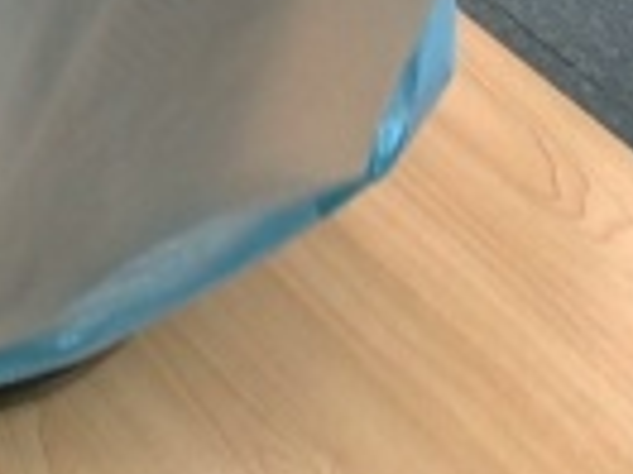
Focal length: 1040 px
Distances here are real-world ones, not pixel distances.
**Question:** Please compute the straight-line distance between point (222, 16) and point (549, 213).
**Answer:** Roughly 28.1 cm.

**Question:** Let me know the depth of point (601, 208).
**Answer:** Roughly 44.4 cm.

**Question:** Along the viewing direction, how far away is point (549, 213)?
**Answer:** Roughly 43.5 cm.

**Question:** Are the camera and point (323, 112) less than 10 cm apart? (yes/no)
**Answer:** No.

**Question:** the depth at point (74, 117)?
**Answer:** Roughly 17.5 cm.

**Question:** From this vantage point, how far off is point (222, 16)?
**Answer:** Roughly 17.7 cm.

